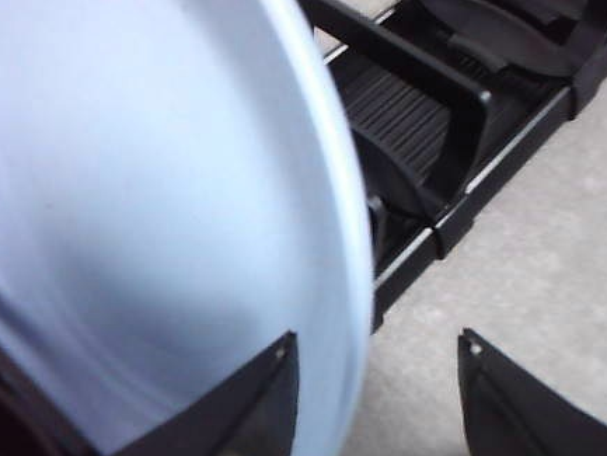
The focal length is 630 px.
Query: Check whether the end effector's approach axis comes within 0.03m of the plate rack @ <481, 98>.
Result: No
Query: Check whether the end effector's approach axis comes within 0.044m of the blue plate @ <103, 167>.
Result: No
Query: How far ahead of your fingertips is the plate rack @ <481, 98>, counting only the way the gripper faces?
Result: Approx. 0.121m
Query: Along the gripper's pointing direction, how far is the fingertip plane from the blue plate @ <103, 167>?
Result: Approx. 0.068m
